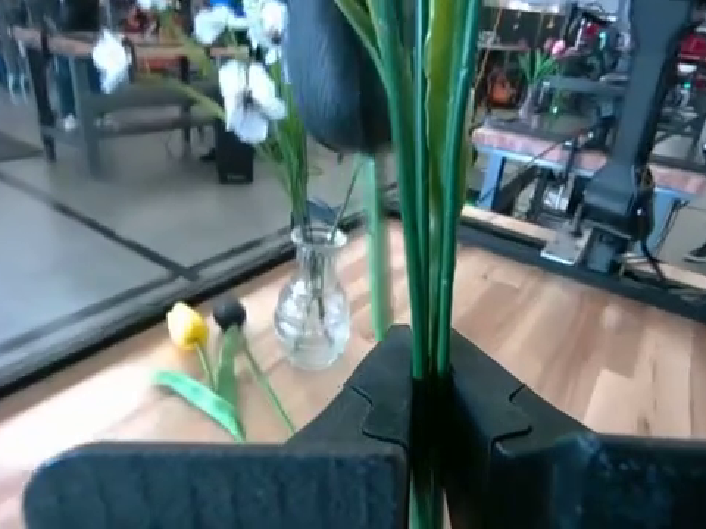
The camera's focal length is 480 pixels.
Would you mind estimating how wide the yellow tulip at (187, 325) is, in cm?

3.5

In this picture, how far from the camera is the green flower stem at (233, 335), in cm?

48.1

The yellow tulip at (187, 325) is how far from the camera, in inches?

18.1

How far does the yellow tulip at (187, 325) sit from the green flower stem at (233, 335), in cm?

4.5

